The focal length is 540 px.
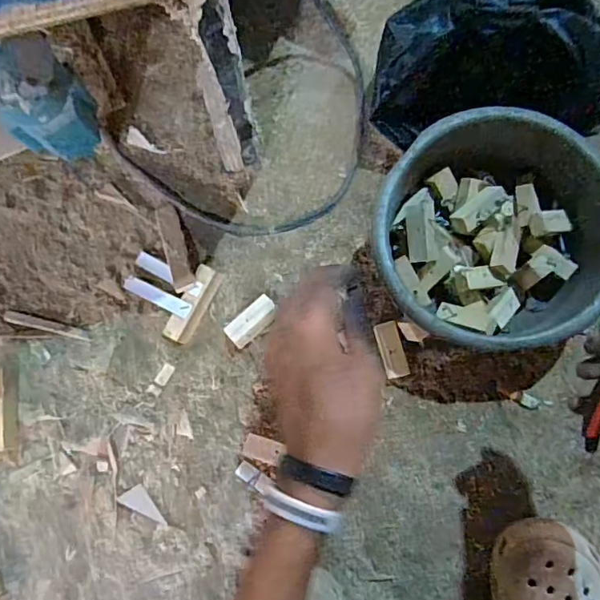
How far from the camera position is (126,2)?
0.311 metres

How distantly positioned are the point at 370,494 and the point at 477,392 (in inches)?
5.47

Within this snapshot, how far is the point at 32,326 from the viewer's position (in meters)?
0.537

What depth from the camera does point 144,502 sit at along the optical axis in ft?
1.614

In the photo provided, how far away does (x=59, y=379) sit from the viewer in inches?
20.64

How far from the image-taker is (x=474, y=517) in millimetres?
459

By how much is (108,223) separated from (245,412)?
23.3cm

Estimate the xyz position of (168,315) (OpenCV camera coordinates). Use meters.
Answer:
(-0.123, 0.017, 0.520)

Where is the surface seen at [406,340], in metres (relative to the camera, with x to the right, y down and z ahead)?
(0.103, 0.041, 0.504)

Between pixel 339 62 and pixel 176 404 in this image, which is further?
pixel 339 62

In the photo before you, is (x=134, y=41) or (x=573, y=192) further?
(x=134, y=41)

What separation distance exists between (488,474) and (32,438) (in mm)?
424

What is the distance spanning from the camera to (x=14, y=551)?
0.500 meters

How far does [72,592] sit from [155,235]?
0.338 metres

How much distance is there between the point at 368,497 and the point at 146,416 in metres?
0.217

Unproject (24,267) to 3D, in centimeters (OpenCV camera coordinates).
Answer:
(-26.8, -2.9, 54.8)

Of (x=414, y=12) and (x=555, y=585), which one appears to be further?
(x=414, y=12)

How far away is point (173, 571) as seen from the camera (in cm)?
48.2

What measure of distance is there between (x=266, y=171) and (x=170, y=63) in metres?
0.158

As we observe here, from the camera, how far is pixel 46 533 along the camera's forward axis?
500 millimetres

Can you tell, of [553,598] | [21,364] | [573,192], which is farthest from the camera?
[21,364]

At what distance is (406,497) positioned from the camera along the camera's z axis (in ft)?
1.541

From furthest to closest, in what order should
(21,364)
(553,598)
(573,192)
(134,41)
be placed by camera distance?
1. (134,41)
2. (21,364)
3. (573,192)
4. (553,598)
